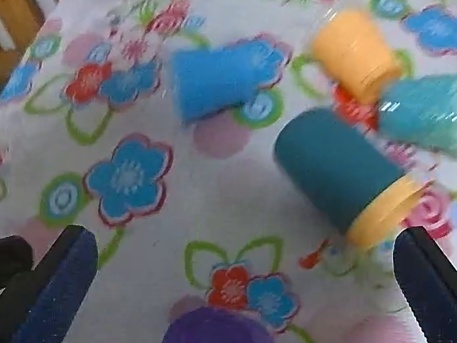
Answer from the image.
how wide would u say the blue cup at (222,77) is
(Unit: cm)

It measures about 7.7 cm.

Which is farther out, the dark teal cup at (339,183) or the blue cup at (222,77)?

I'd go with the blue cup.

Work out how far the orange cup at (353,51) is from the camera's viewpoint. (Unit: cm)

About 35.2 cm from the camera.

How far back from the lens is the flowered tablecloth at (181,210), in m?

It's 0.330 m away.

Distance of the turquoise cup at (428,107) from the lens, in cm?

The depth is 29.7 cm.

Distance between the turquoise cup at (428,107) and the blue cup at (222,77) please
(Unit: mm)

Approximately 176 mm.

